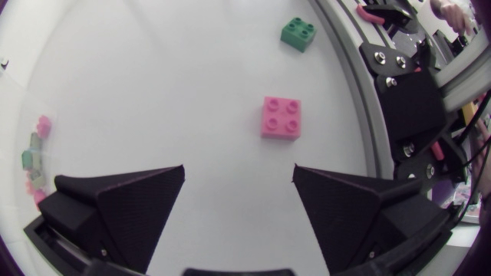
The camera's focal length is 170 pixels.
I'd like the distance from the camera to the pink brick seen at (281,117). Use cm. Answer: 13.5
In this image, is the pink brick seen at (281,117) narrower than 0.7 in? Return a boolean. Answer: False
